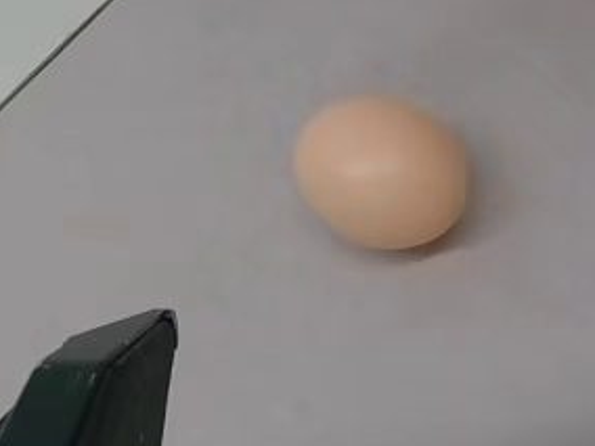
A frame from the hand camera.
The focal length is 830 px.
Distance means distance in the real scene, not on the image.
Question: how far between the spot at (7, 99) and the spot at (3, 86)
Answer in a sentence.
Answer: The actual distance between the spot at (7, 99) and the spot at (3, 86) is close to 0.7 cm.

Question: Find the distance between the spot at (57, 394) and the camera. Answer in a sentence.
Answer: The distance from the camera to the spot at (57, 394) is 7.3 cm.

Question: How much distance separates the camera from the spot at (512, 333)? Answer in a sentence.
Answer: The spot at (512, 333) has a depth from the camera of 20.0 cm.

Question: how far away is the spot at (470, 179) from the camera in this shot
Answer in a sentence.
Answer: Along the camera's viewing axis, the spot at (470, 179) is 22.6 cm out.

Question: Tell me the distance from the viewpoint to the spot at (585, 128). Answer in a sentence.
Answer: From the look of it, the spot at (585, 128) is 21.9 cm from the camera.

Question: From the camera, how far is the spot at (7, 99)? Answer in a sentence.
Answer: From where the picture was taken, the spot at (7, 99) is about 31.9 cm away.

